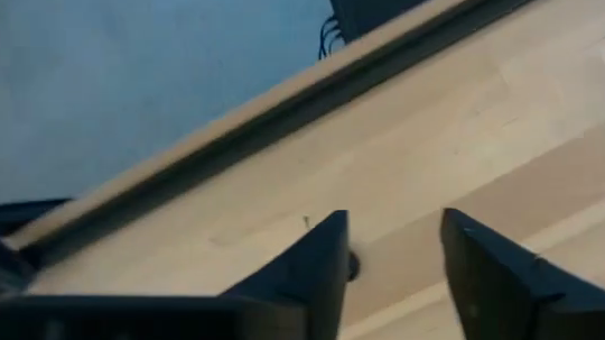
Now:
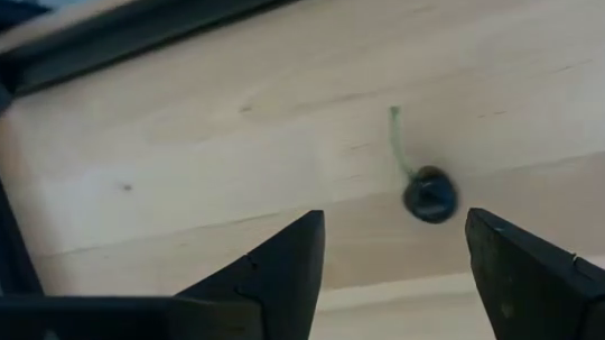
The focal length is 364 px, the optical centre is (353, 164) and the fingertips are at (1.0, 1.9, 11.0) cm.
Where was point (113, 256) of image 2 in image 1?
out of view
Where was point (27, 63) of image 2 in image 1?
[47, 246]
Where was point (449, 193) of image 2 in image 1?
[354, 262]
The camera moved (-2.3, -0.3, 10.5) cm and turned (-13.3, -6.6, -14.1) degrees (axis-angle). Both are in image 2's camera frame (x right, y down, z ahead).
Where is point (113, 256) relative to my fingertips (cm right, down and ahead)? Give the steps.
In image 1: out of view, so can't triangulate
Estimated depth ≈ 22.7 cm
Right of the camera ≈ -15.2 cm
Down from the camera ≈ 5.8 cm
From the fingertips = (right, down, depth) - fingertips = (-15.2, 5.8, 22.7) - (1.0, 1.9, 11.0) = (-16.2, 3.9, 11.7) cm
Between the fingers? no
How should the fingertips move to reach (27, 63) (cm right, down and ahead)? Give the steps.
In image 1: (47, 246)
Lens distortion: small
Corrected for the turn = (47, 246) rotated by (13.3, 6.6, 14.1) degrees = (113, 93)
Disparity in x = 113 - 27 = 86 px
Pixels from centre = 113 - 353 = -240 px
Depth = (focal length * move right - pixels from centre * move ahead) / disparity = (364 * (-2.3) - (-240) * 10.5) / 86 = (-837.2 - (-2520)) / 86 = 1682.8 / 86 = 19.6 cm
Right of the camera ≈ -17.8 cm
Down from the camera ≈ -5.5 cm
From the fingertips = (right, down, depth) - fingertips = (-17.8, -5.5, 19.6) - (1.0, 1.9, 11.0) = (-18.8, -7.4, 8.6) cm
Between the fingers? no
